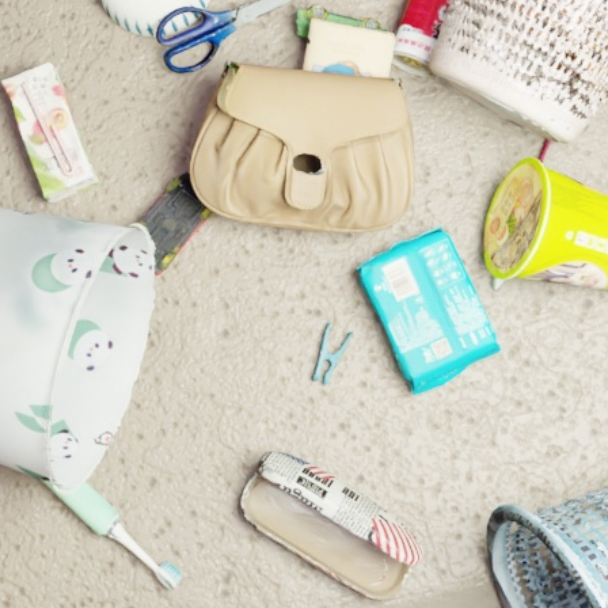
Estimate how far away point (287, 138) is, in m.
1.077
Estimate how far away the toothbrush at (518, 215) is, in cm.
117.2
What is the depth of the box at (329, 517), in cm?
107.6
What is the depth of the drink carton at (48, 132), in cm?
117.8
